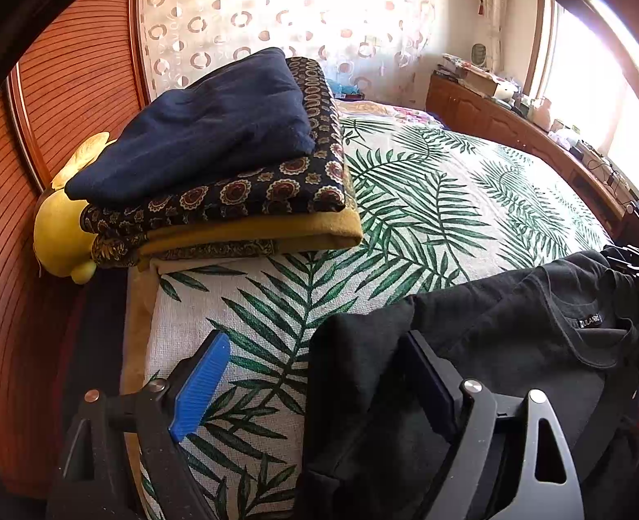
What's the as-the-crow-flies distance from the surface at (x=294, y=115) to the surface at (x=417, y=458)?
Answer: Around 18.2 centimetres.
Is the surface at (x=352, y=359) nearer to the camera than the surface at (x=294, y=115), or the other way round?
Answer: The surface at (x=352, y=359).
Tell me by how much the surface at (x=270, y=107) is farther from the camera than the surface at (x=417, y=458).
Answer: Around 6.3 centimetres.
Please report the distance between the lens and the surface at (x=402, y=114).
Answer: Around 112.0 centimetres.
